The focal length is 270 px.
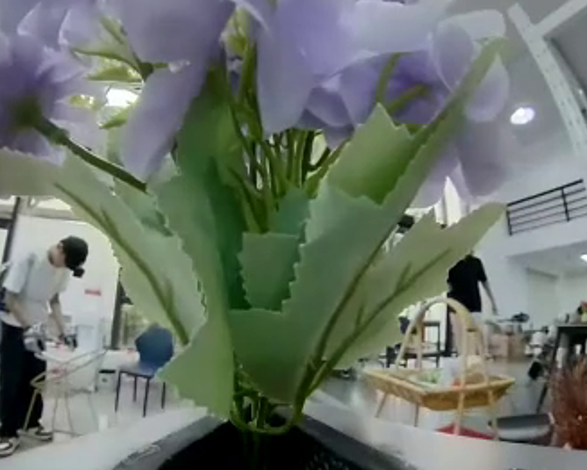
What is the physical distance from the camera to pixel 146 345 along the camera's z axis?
2.189 metres

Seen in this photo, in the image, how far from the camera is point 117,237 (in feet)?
0.249

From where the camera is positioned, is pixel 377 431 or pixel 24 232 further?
pixel 24 232

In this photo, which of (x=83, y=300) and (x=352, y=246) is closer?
(x=352, y=246)

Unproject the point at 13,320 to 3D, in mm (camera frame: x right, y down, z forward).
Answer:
(-1630, 468, 1037)

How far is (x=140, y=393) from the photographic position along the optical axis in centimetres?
203.8

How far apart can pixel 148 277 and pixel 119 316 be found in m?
3.504

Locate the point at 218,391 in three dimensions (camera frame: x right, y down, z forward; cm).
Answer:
(-2.3, 5.1, 7.6)

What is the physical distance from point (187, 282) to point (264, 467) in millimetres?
78

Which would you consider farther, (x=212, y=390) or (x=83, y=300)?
(x=83, y=300)

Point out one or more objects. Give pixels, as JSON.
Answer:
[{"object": "blooms", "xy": [209, 8]}]

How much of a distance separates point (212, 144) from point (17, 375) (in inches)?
78.09

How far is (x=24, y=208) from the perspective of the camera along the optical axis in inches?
102.98

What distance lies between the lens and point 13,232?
8.130 ft

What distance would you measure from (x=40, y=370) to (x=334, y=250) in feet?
6.379

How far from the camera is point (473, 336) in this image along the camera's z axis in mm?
344

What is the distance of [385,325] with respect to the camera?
9.4 cm

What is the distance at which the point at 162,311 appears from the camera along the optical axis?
83 mm
